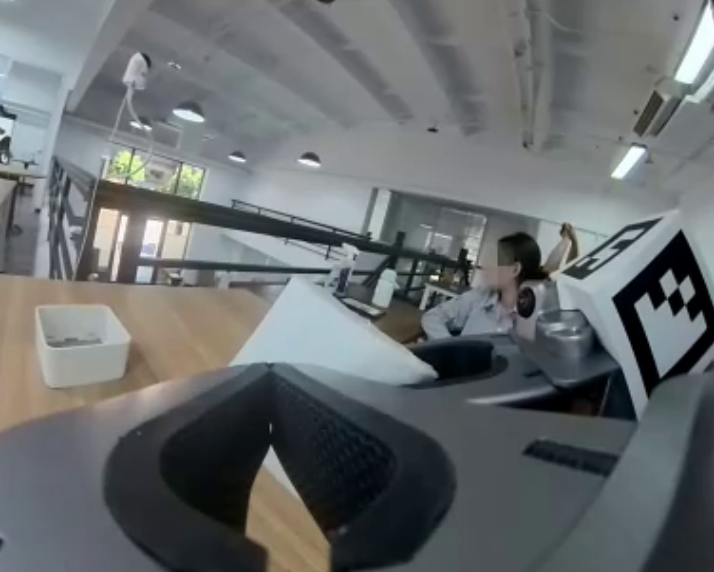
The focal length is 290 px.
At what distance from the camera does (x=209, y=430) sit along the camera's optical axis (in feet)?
0.227

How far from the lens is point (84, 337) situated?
1.109 ft

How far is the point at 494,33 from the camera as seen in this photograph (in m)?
2.439

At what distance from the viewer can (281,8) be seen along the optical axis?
2265 millimetres

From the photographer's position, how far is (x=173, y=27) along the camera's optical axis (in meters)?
2.411

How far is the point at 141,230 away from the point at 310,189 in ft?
18.226

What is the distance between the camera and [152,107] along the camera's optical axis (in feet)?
13.163

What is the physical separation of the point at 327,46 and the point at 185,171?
3.554 metres

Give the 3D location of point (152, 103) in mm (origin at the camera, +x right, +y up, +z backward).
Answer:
(-3971, 3627, -3986)

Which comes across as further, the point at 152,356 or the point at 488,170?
the point at 488,170

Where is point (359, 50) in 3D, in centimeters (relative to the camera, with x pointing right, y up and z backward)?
(23.9, 318.9, -320.4)

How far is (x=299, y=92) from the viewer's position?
4.237m

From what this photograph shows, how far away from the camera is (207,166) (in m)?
4.874

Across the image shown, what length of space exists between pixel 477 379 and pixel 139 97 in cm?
668.5

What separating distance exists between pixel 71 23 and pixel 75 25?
69 mm

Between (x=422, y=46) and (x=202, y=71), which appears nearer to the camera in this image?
(x=422, y=46)

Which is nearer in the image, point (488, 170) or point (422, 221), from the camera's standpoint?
point (488, 170)
